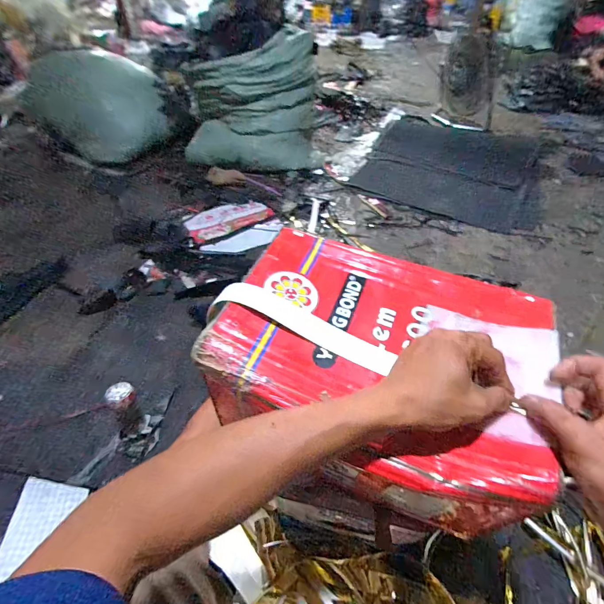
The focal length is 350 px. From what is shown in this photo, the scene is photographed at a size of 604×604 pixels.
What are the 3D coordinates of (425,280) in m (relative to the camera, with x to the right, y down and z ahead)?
(0.158, -0.028, 0.444)

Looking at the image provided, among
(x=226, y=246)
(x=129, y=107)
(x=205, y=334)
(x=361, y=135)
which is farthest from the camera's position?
(x=361, y=135)

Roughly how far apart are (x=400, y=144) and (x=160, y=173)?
3.979 feet

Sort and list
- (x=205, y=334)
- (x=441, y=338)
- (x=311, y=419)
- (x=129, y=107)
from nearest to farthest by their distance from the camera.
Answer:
(x=311, y=419) < (x=441, y=338) < (x=205, y=334) < (x=129, y=107)

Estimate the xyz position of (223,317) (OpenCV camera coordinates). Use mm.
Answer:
(-85, 17, 374)

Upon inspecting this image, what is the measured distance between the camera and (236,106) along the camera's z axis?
1.529 metres

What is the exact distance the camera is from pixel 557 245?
4.128 ft

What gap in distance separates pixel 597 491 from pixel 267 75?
1647mm

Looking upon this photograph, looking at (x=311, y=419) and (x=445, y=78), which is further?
(x=445, y=78)

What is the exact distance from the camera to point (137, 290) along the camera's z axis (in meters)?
1.084

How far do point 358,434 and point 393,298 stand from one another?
19.8 cm

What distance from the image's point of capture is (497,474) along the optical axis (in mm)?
298

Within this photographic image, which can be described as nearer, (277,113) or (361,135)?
(277,113)

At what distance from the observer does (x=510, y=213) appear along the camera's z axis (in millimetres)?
1359

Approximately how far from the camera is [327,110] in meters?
2.044

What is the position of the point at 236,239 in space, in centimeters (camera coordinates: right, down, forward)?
(-24.0, -22.8, 127.4)

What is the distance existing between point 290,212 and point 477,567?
47.04 inches

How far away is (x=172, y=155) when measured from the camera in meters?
1.704

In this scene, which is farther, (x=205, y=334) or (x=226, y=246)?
(x=226, y=246)

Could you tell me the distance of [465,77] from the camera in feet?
6.453

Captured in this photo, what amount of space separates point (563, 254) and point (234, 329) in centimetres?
134.9

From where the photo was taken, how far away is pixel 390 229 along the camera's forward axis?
4.447 feet

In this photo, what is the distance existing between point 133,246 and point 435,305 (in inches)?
48.66
